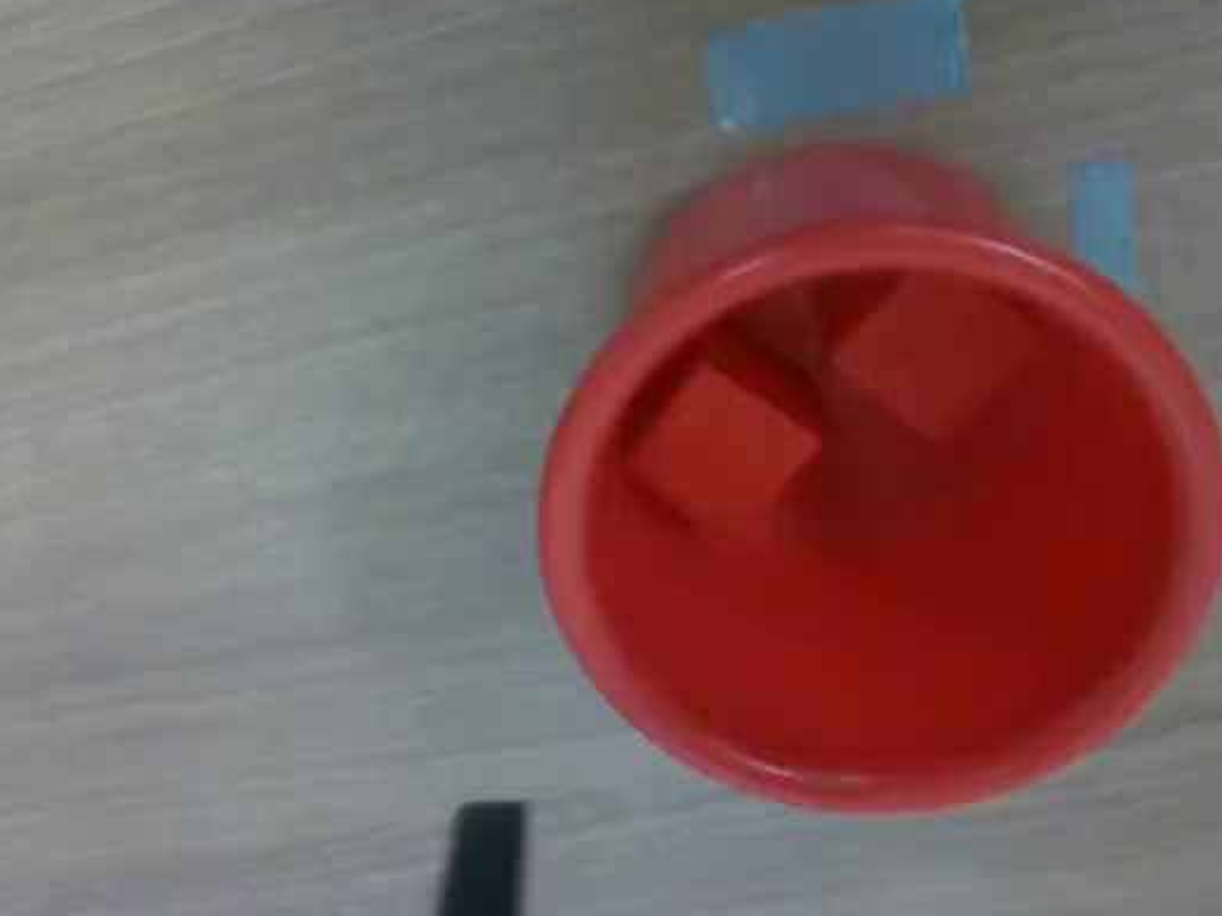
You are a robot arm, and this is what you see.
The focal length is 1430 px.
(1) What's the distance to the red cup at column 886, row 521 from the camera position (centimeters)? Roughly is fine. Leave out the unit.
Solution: 28
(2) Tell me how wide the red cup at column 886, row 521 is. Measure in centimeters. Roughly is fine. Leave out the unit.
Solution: 10
